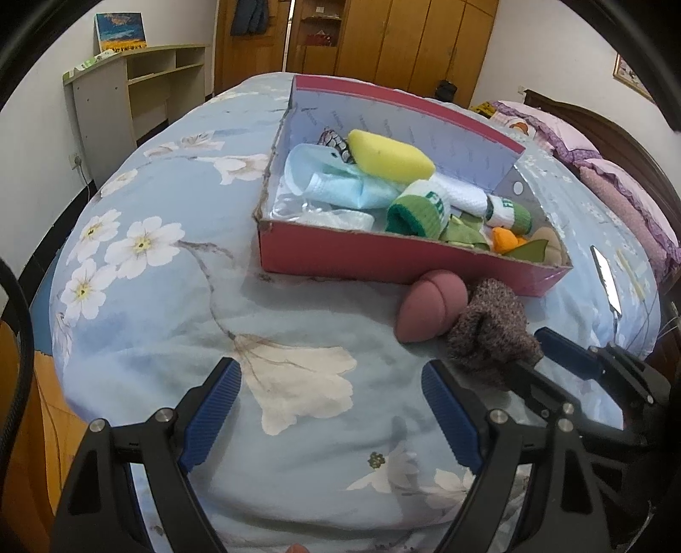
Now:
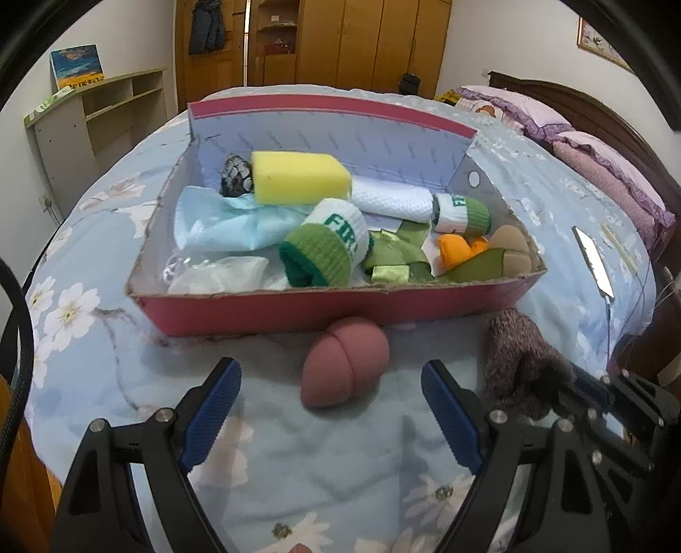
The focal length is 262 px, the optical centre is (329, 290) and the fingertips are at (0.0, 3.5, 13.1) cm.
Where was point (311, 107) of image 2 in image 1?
[400, 103]
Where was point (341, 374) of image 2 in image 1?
[438, 311]
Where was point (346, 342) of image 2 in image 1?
[442, 287]
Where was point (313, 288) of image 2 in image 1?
[428, 239]
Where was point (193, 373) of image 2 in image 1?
[298, 307]
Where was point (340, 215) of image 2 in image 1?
[436, 193]
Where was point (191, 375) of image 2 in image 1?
[296, 309]
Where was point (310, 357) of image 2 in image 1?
[409, 298]
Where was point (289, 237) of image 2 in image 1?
[399, 201]
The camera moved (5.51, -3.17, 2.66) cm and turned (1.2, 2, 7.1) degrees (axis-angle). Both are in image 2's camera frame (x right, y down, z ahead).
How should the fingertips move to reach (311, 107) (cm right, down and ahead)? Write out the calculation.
In image 1: (400, 103)
Lens distortion: too large to triangulate
Estimated depth: about 18.2 cm
Right of the camera: about -1.5 cm
Down from the camera: about -15.6 cm
Offset = (right, down, depth) - fingertips = (-1.5, -15.6, 18.2) - (0.0, 3.5, 13.1) = (-1.5, -19.1, 5.1) cm
Is that point where the fingertips would close? no
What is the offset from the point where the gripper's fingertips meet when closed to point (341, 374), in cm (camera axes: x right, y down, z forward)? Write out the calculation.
In image 1: (438, 311)
Lens distortion: too large to triangulate
Estimated depth: about 11.6 cm
Right of the camera = (x - centre x) * depth / focal length = (341 - 329) * 11.6 / 262 = 0.5 cm
Down from the camera = (y - centre y) * depth / focal length = (374 - 290) * 11.6 / 262 = 3.7 cm
Offset = (right, down, depth) - fingertips = (0.5, 3.7, 11.6) - (0.0, 3.5, 13.1) = (0.5, 0.2, -1.5) cm
Is that point where the fingertips would close? yes
